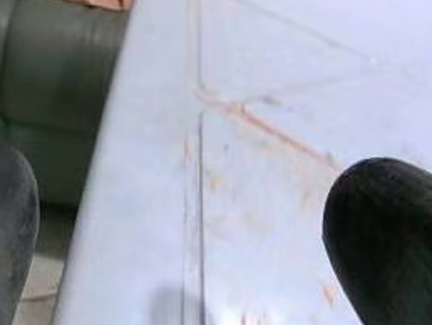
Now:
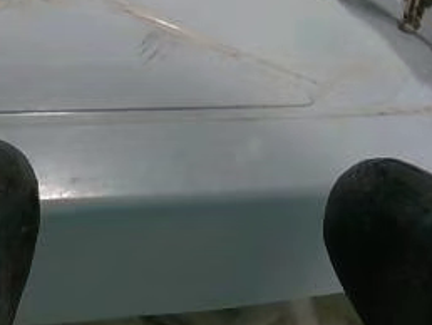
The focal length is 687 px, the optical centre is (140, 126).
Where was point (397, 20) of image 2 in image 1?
out of view
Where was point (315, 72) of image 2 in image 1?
out of view
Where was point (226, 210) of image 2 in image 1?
out of view
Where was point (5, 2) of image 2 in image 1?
out of view
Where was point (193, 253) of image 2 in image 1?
out of view
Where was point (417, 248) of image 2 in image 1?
on the gripper
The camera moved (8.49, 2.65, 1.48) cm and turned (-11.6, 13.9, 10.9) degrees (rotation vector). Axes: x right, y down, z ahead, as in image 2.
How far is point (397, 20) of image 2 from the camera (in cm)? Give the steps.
Same point in image 1: out of view, so can't triangulate
Estimated depth ~ 23.5 cm
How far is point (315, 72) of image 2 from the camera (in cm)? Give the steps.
Same point in image 1: out of view, so can't triangulate
Estimated depth ~ 20.1 cm
